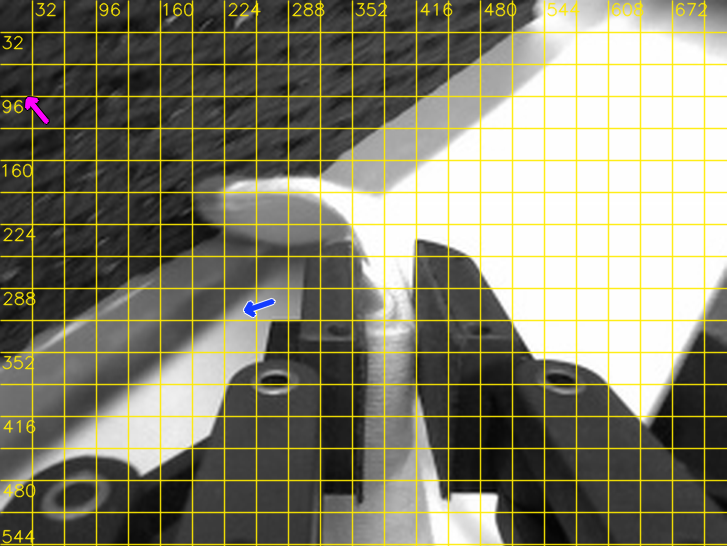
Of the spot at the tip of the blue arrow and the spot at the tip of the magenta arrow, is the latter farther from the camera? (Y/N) N
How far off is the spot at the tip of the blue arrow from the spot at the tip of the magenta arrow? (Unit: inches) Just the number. 3.5
